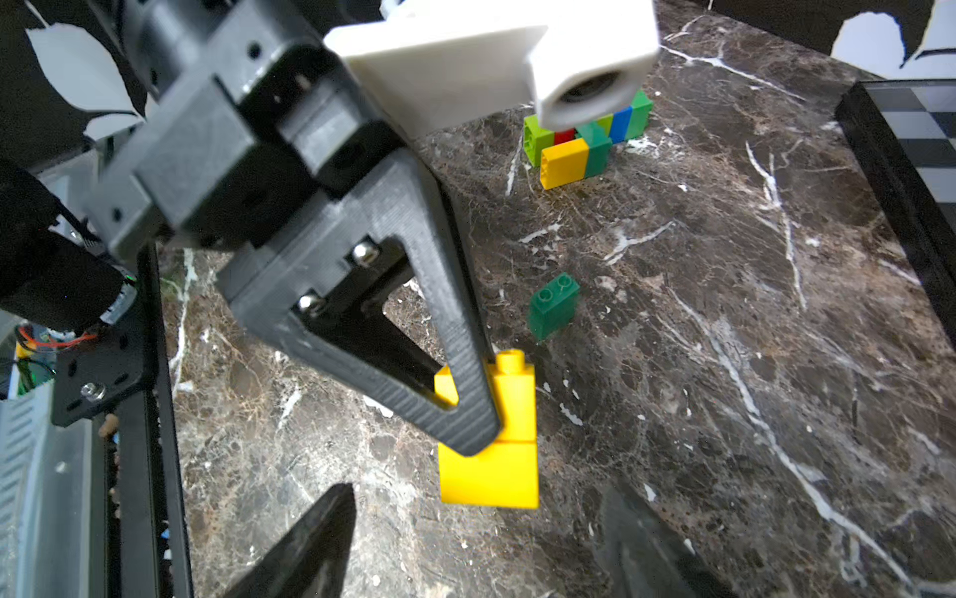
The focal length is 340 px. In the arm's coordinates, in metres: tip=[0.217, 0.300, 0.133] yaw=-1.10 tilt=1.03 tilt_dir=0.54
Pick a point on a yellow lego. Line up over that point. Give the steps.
Yellow lego: pixel (496, 466)
Where the gripper would land: (479, 502)
Gap right in the image ≈ 0.006 m
Gap up in the image ≈ 0.009 m
Image right, in the arm's axes = (cos(yaw), sin(yaw)) = (cos(-1.10), sin(-1.10)) = (0.454, -0.891)
Image up, in the arm's axes = (-sin(yaw), cos(yaw)) = (0.891, 0.454)
Move = gap right × image right + gap up × image up = 0.006 × (0.454, -0.891) + 0.009 × (0.891, 0.454) = (0.011, -0.001) m
New position = tip + move = (0.217, 0.300) + (0.011, -0.001) = (0.228, 0.299) m
Distance to move = √(0.011² + (-0.001)²) = 0.011 m
Already lined up (within 0.02 m)? 0.011 < 0.02, so yes
